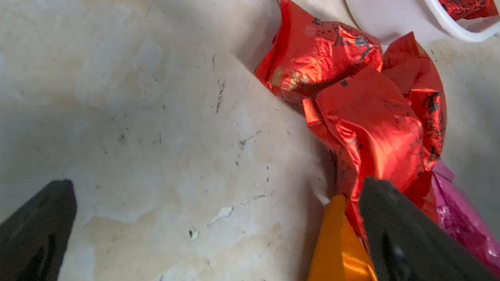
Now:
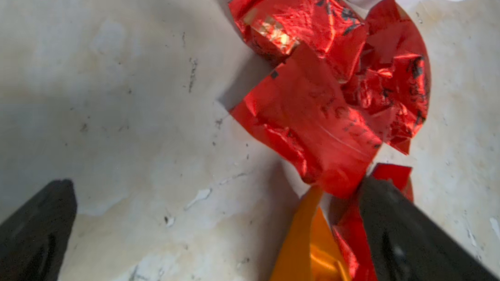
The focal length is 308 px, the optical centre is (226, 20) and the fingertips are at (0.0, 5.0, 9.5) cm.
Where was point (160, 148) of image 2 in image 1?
[188, 163]
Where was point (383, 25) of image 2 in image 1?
[401, 60]
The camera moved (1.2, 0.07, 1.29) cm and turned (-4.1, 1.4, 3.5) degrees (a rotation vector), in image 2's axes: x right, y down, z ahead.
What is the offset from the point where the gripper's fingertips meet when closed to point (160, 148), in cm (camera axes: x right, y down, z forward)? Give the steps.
In image 1: (188, 163)
Lens distortion: small
Without the rotation = (188, 163) rotated by (4.1, -1.4, -3.5) degrees = (190, 140)
Shift in x = 190 − 160 = 30 px
Pixels from centre = 190 − 226 = -36 px
Depth = (focal length × move right − pixels from centre × move ahead) / shift = (308 × 1.2 − (-36) × 1.29) / 30 = (369.6 − (-46.44)) / 30 = 416.04 / 30 = 13.9 cm
Right of the camera ≈ -3.0 cm
Down from the camera ≈ 5.4 cm
Offset = (right, down, depth) − fingertips = (-3.0, 5.4, 13.9) − (0.0, 5.0, 9.5) = (-3.0, 0.4, 4.4) cm
Would closing now pinch that exact spot? no
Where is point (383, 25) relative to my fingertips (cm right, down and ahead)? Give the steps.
In image 1: (401, 60)
Lens distortion: small
Without the rotation = (401, 60) rotated by (4.1, -1.4, -3.5) degrees = (392, 27)
Shift in x = 392 − 383 = 9 px, too small to triangulate
Estimated depth ≈ 18.8 cm
Right of the camera = (x − centre x) × depth / focal length = (383 − 226) × 18.8 / 308 = 9.6 cm
Down from the camera = (y − centre y) × depth / focal length = (25 − 20) × 18.8 / 308 = 0.3 cm
Offset = (right, down, depth) − fingertips = (9.6, 0.3, 18.8) − (0.0, 5.0, 9.5) = (9.6, -4.7, 9.3) cm
Would closing now pinch that exact spot? no
